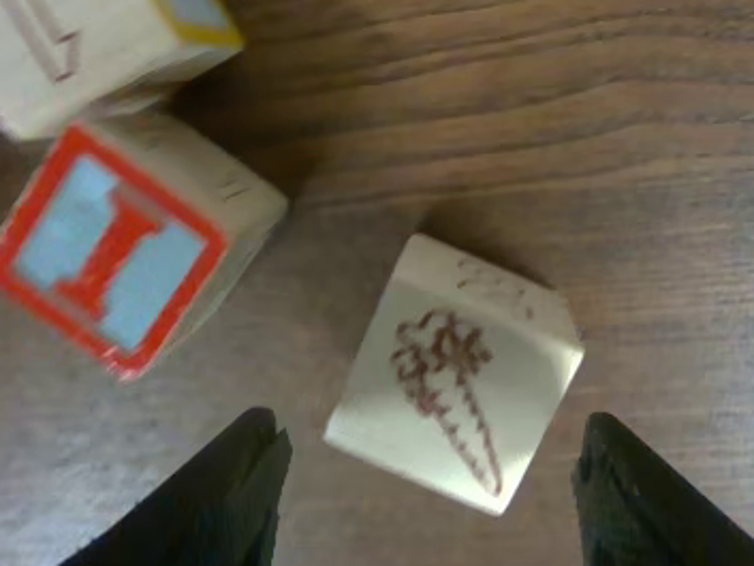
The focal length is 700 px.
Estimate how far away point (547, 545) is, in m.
0.139
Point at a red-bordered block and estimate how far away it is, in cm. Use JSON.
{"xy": [105, 250], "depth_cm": 10.2}
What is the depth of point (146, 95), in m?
0.115
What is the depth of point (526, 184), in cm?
12.7
